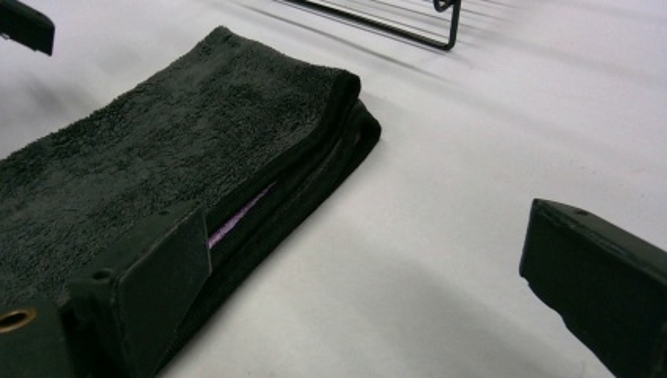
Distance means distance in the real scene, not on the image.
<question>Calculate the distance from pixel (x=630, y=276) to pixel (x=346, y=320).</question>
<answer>The distance is about 9.2 cm.</answer>
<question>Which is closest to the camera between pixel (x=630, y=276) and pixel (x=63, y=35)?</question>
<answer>Going with pixel (x=630, y=276).</answer>
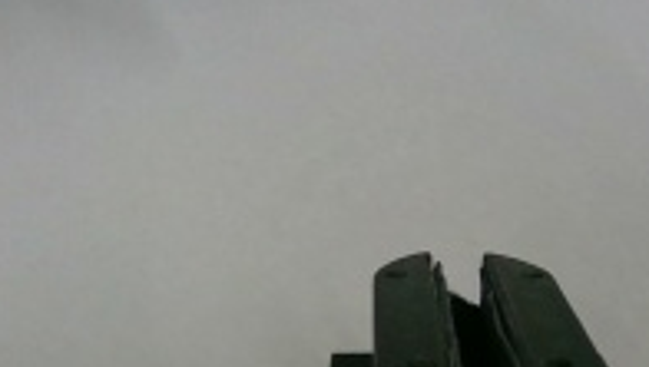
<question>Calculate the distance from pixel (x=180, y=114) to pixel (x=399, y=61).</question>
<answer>The distance is about 6.3 cm.</answer>
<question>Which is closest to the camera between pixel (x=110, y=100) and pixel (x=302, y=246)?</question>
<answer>Going with pixel (x=302, y=246).</answer>
